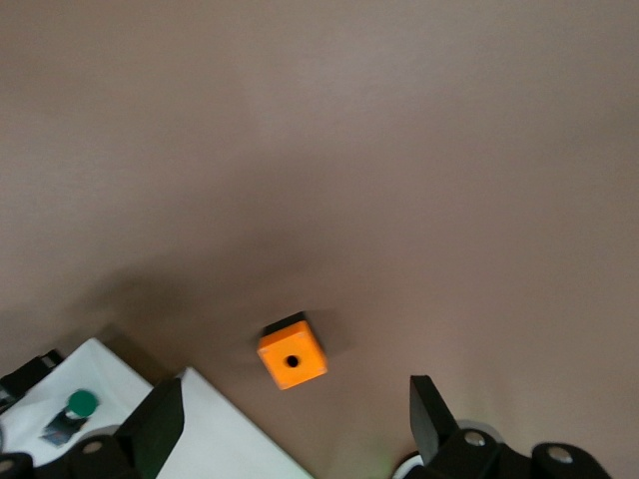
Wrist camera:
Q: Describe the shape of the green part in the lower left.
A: The green part is round.
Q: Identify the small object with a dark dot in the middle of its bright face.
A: It is a small orange and black block, like a cube, with a black dot on its orange face.
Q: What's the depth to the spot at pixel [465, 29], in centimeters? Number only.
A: 49
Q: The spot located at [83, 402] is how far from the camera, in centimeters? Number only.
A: 54
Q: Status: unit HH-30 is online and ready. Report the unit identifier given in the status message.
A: The unit identifier is HH-30.
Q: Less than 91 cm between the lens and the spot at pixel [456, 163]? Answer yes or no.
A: Yes.
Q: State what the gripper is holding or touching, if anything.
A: Nothing visible between the jaws
